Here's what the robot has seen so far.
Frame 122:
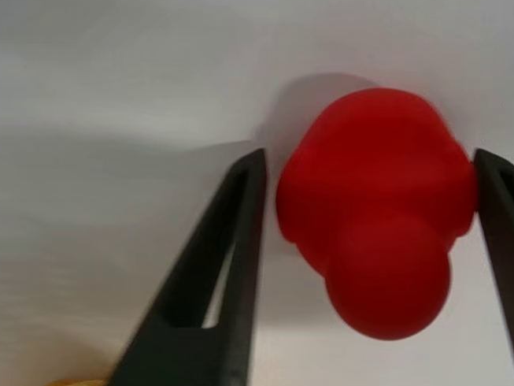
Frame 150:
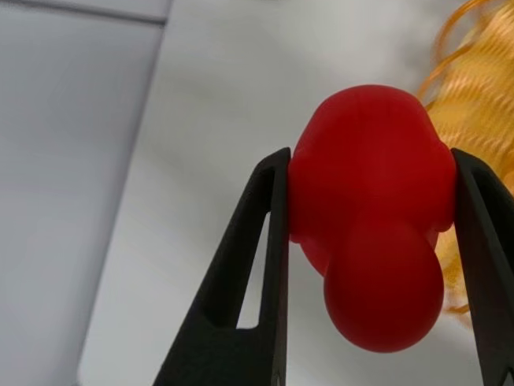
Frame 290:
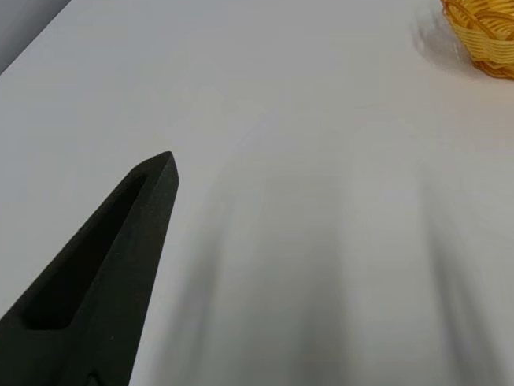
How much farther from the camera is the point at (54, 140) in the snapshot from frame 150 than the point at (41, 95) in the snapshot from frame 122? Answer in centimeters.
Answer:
25.8 centimetres
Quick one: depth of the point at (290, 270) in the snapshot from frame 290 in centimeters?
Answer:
22.6 centimetres
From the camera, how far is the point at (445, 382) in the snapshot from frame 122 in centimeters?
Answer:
15.3 centimetres
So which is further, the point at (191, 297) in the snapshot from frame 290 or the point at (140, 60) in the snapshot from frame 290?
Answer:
The point at (140, 60) in the snapshot from frame 290
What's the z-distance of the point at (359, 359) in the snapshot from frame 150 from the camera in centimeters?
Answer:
35.1 centimetres
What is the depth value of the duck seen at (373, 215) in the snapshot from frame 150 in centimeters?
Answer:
9.9 centimetres
